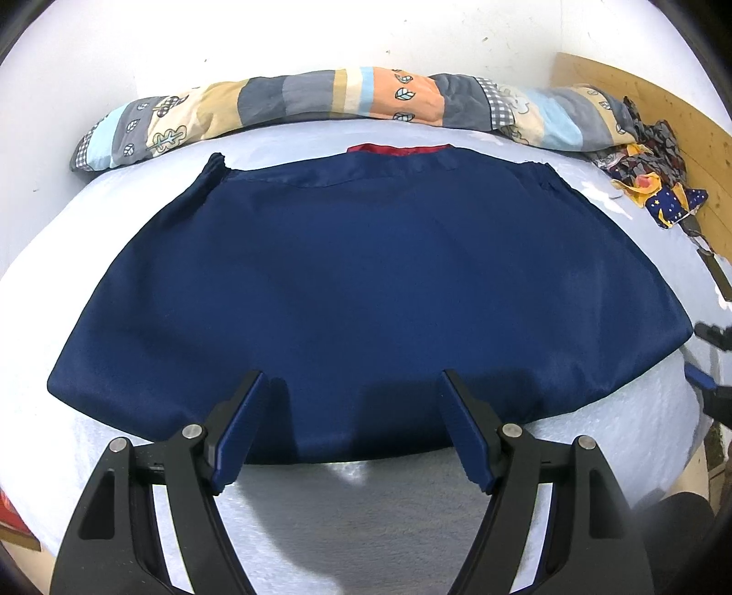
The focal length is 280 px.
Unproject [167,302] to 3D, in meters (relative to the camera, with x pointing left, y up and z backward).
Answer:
(0.116, -0.001, -0.148)

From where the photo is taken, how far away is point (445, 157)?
270mm

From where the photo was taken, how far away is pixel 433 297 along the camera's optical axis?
0.153 m

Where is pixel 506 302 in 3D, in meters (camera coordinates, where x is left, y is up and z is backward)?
(-0.092, -0.001, -0.150)

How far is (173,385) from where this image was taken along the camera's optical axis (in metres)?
0.113

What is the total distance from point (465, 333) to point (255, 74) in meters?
1.133

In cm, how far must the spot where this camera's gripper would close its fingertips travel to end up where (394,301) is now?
4.6

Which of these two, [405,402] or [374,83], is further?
[374,83]

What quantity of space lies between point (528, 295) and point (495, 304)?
29 mm

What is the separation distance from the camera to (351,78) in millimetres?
467

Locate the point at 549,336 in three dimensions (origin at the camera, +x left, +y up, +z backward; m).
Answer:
(-0.115, -0.021, -0.134)

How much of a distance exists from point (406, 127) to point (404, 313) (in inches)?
20.14

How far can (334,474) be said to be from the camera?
0.115 m

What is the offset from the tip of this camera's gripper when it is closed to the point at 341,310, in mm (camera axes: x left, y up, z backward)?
(5, 30, -18)

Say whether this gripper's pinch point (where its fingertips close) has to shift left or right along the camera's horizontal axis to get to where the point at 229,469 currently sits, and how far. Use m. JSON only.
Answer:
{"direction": "left", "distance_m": 0.035}

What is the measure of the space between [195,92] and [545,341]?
0.806 m

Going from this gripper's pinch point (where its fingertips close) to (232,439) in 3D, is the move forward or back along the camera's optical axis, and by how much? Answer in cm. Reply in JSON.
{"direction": "back", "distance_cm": 5.9}

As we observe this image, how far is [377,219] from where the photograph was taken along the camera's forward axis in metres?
0.197

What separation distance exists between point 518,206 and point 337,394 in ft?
0.720

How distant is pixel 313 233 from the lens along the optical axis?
19.0cm

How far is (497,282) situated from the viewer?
0.160 metres

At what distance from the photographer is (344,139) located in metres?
0.430

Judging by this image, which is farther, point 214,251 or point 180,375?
point 214,251

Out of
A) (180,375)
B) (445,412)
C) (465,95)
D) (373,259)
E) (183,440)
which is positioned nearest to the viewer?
(183,440)

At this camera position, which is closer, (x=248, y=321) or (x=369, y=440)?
(x=369, y=440)

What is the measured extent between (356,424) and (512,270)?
5.50 inches

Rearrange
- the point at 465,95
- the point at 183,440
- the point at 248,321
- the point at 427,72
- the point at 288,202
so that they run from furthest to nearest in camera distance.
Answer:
the point at 427,72 → the point at 465,95 → the point at 288,202 → the point at 248,321 → the point at 183,440
